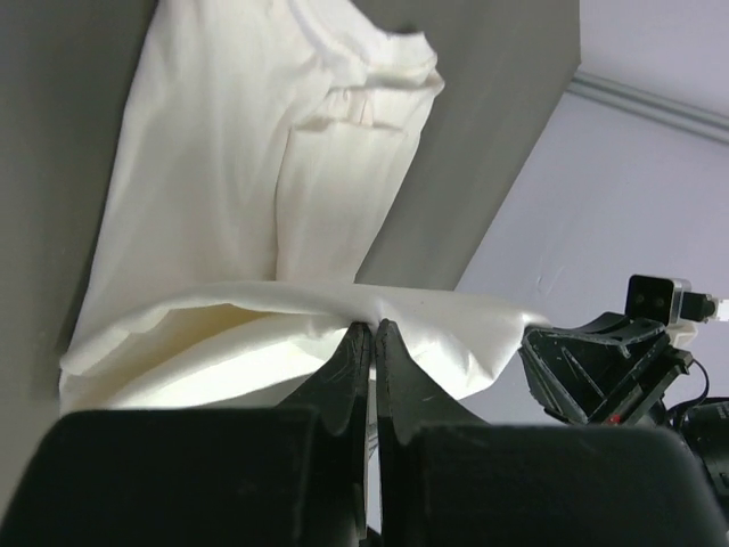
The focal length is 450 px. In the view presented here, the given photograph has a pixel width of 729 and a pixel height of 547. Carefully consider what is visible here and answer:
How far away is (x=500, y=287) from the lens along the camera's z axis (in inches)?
31.27

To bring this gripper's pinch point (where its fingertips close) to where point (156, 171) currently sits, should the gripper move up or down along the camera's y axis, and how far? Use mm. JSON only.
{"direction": "up", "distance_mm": 70}

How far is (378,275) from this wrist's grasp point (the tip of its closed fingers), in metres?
0.34

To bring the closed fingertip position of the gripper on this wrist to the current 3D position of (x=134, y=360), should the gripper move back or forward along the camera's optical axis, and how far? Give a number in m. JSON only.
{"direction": "forward", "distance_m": 0.071}

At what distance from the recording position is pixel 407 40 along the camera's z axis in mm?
314

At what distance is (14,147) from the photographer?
0.17 m

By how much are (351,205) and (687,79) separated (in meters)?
0.57

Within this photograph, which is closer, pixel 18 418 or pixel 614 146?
pixel 18 418

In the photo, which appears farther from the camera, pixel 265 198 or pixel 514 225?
pixel 514 225

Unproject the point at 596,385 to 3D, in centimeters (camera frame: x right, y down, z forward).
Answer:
(16.8, 8.3, 32.8)

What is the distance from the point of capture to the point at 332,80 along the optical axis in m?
0.27

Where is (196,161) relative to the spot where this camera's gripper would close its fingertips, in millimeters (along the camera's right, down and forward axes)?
(-92, -78, 83)

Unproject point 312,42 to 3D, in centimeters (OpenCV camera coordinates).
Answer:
(-3.2, -13.0, 24.8)

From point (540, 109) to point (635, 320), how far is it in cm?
43.4

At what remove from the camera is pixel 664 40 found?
1.857 ft

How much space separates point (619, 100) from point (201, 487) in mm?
873

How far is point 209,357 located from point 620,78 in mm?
779

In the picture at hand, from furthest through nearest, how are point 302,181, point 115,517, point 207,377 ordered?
point 302,181, point 207,377, point 115,517

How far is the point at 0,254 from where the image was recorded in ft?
0.59

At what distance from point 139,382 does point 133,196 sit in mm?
89

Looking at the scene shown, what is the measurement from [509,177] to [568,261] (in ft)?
0.59

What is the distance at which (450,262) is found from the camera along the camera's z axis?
0.68m

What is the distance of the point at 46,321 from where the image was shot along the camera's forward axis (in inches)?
8.31

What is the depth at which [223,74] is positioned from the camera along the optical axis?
0.711 ft

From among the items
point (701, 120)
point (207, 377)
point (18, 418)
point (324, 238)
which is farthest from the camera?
point (701, 120)

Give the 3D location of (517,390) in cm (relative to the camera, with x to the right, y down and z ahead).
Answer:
(25.6, 20.1, 76.9)

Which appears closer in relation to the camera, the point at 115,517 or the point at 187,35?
the point at 115,517
